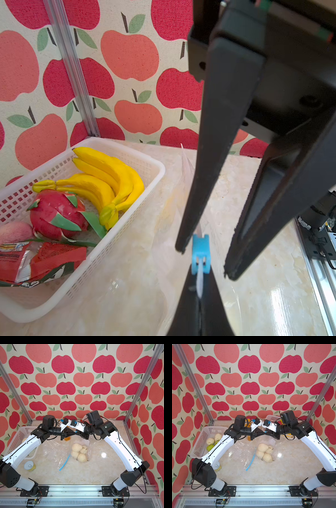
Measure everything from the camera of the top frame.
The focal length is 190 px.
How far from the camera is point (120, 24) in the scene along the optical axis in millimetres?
588

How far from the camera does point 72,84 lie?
0.721m

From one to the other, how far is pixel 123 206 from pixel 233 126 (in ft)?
1.300

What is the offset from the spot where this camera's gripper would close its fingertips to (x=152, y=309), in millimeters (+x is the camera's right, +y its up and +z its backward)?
(-41, -200, -272)

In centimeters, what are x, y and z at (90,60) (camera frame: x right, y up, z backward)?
(-25.2, 33.9, -68.2)

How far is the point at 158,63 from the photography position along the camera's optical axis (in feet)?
2.042

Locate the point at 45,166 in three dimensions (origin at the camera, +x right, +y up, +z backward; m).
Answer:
(-0.284, 0.003, -0.505)

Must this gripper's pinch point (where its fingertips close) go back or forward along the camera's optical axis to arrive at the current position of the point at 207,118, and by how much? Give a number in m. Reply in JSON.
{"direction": "back", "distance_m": 0.026}

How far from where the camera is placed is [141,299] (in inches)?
14.99

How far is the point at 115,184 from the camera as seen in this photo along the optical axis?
498 mm

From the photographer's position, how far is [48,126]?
0.655 m

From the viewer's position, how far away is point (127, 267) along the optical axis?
42.6cm

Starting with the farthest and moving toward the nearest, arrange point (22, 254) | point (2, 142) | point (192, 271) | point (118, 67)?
point (118, 67), point (2, 142), point (22, 254), point (192, 271)

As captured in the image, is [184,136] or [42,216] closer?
[42,216]

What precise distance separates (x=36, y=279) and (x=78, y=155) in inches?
11.03

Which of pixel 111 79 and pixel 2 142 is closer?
pixel 2 142

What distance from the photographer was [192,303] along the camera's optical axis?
0.068m

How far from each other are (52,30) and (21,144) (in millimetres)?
332

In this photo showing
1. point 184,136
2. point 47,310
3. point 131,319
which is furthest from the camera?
point 184,136

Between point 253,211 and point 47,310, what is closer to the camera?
point 253,211

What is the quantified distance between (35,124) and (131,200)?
0.383m

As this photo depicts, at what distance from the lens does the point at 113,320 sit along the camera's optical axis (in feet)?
1.193

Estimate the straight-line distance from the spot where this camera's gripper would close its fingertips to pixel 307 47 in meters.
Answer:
0.097

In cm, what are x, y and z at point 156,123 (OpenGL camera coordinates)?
(-3.7, 16.4, -75.9)

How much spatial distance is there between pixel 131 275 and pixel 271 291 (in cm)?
29.2

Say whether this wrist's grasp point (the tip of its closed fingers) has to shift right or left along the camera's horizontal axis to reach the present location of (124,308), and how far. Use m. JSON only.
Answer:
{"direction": "left", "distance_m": 0.092}

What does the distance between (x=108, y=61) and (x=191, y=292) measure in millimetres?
733
